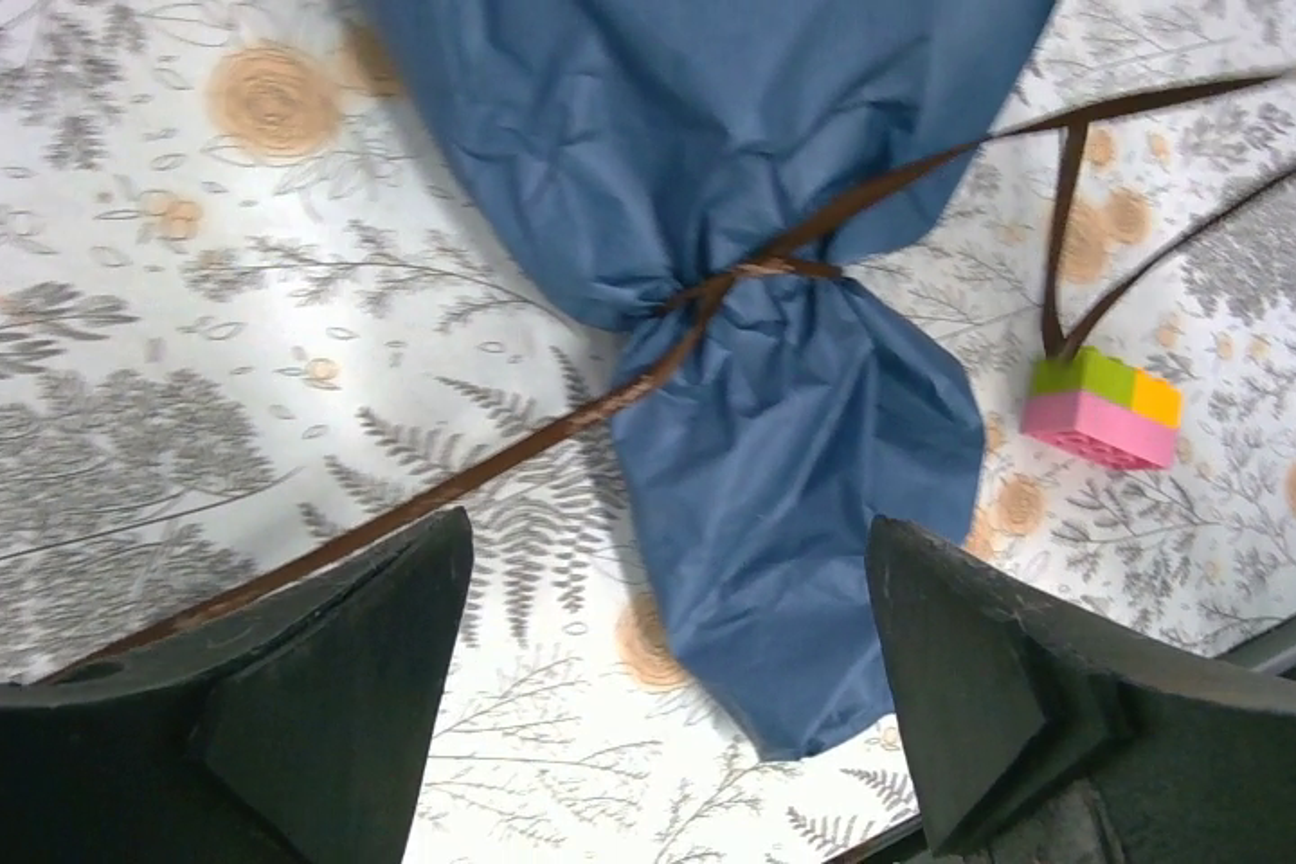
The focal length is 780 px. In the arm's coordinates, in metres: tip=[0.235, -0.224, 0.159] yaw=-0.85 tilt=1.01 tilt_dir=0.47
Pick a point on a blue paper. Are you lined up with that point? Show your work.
Blue paper: at (647, 125)
Spot straight below the gripper: (526, 524)
Gap right in the picture ≈ 0.021 m
Gap up in the picture ≈ 0.123 m
Picture right, in the arm's axes = (cos(yaw), sin(yaw)) = (cos(-0.85), sin(-0.85)) = (0.660, -0.751)
Picture up, in the arm's axes = (-sin(yaw), cos(yaw)) = (0.751, 0.660)
Move = gap right × picture right + gap up × picture up = 0.021 × (0.660, -0.751) + 0.123 × (0.751, 0.660) = (0.106, 0.065) m
Target = tip + move = (0.235, -0.224) + (0.106, 0.065) = (0.341, -0.159) m
Length of the move = √(0.106² + 0.065²) = 0.124 m
Lined up (within 0.02 m)? 0.124 ≥ 0.02, so no
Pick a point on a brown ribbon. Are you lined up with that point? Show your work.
Brown ribbon: at (774, 261)
Spot straight below the gripper: (526, 524)
Gap right in the picture ≈ 0.068 m
Gap up in the picture ≈ 0.087 m
Picture right, in the arm's axes = (cos(yaw), sin(yaw)) = (cos(-0.85), sin(-0.85)) = (0.660, -0.751)
Picture up, in the arm's axes = (-sin(yaw), cos(yaw)) = (0.751, 0.660)
Move = gap right × picture right + gap up × picture up = 0.068 × (0.660, -0.751) + 0.087 × (0.751, 0.660) = (0.110, 0.006) m
Target = tip + move = (0.235, -0.224) + (0.110, 0.006) = (0.345, -0.218) m
Length of the move = √(0.110² + 0.006²) = 0.110 m
Lined up (within 0.02 m)? 0.110 ≥ 0.02, so no
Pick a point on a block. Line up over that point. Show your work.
Block: at (1077, 422)
Spot straight below the gripper: (526, 524)
Gap right in the picture ≈ 0.239 m
Gap up in the picture ≈ 0.044 m
Picture right, in the arm's axes = (cos(yaw), sin(yaw)) = (cos(-0.85), sin(-0.85)) = (0.660, -0.751)
Picture up, in the arm's axes = (-sin(yaw), cos(yaw)) = (0.751, 0.660)
Move = gap right × picture right + gap up × picture up = 0.239 × (0.660, -0.751) + 0.044 × (0.751, 0.660) = (0.191, -0.150) m
Target = tip + move = (0.235, -0.224) + (0.191, -0.150) = (0.426, -0.374) m
Length of the move = √(0.191² + (-0.150)²) = 0.243 m
Already lined up (within 0.02 m)? 0.243 ≥ 0.02, so no
